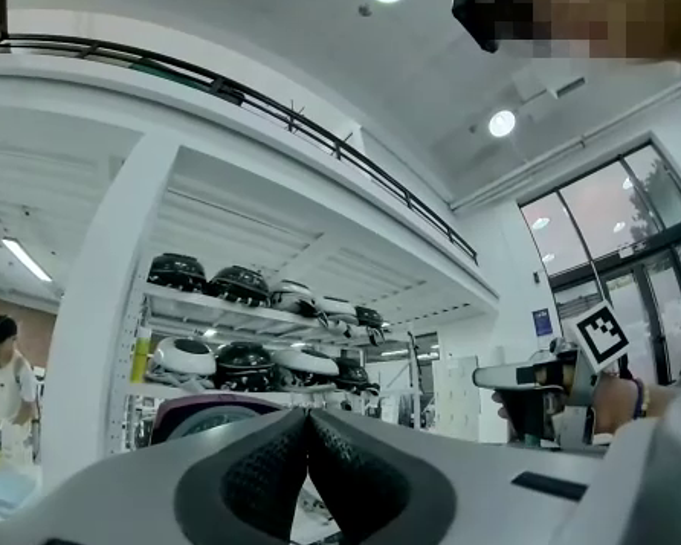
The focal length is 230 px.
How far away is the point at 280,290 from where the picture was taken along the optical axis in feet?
4.375

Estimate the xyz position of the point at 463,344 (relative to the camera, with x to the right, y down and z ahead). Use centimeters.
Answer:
(262.3, 144.4, 452.8)

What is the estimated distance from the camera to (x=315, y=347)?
1988 millimetres

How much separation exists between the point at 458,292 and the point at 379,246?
6.203ft

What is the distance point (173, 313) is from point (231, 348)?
0.535 meters

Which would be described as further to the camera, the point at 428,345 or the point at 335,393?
the point at 428,345

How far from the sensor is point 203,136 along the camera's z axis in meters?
1.131

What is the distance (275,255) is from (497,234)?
15.481ft

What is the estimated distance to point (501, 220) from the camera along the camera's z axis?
185.41 inches

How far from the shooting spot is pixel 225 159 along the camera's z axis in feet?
3.863

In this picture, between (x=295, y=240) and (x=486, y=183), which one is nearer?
(x=295, y=240)

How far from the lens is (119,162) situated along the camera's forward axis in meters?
1.057

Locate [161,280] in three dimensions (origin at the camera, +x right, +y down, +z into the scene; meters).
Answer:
(-0.778, 0.016, 0.827)

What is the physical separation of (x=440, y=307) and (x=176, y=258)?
5037mm

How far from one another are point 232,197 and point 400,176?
3113mm

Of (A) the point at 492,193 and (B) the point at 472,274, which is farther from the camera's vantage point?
(A) the point at 492,193

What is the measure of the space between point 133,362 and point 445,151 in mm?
6002

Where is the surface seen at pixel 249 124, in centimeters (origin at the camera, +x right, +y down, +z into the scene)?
(-54.0, -95.7, 128.0)

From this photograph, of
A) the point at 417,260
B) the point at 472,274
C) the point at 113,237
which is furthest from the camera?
the point at 472,274

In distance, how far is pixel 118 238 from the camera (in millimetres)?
671

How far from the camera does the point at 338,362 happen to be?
1.470 m

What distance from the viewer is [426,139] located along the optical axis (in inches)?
176.33

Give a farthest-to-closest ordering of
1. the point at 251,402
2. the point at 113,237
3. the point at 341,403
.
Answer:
the point at 341,403
the point at 113,237
the point at 251,402
